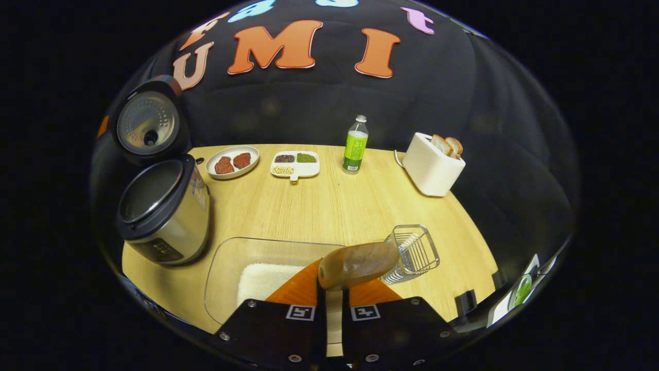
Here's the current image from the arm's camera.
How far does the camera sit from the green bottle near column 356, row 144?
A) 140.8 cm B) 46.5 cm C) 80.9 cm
B)

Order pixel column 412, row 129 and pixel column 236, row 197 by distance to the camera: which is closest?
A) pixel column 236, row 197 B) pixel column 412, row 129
A)

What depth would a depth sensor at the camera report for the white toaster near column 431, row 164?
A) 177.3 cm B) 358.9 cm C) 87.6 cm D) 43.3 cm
D)

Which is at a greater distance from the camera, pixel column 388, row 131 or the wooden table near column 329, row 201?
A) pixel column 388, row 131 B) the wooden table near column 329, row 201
A)

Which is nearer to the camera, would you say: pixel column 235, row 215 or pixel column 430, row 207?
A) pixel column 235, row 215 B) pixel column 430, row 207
A)

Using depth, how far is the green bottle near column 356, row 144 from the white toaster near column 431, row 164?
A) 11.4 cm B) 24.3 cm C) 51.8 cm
B)

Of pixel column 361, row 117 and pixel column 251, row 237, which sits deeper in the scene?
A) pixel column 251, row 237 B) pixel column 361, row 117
B)

